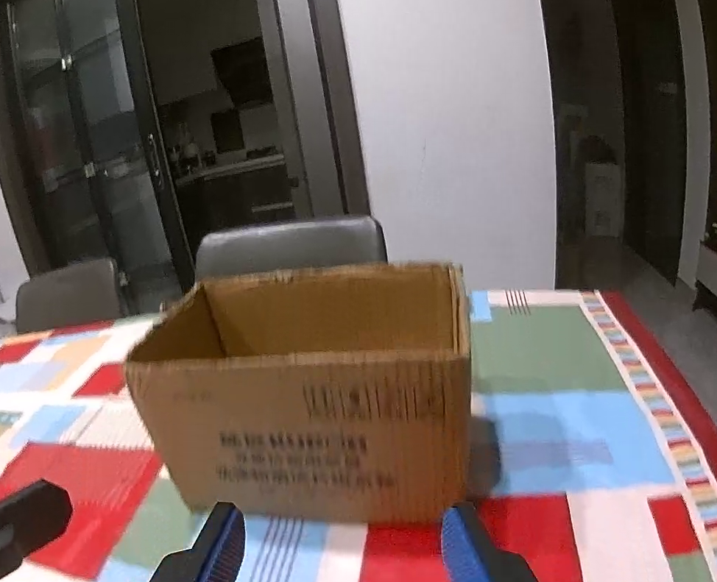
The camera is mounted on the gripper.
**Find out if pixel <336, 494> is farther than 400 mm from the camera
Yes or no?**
No

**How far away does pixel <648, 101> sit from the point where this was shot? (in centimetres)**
Depth: 243 cm.

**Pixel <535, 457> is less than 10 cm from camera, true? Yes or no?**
No

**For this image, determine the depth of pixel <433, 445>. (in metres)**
Its depth is about 0.26 m.

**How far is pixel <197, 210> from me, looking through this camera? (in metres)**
It's about 3.51 m away.

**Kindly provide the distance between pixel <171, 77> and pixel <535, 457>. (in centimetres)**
Somewhere around 400 cm.

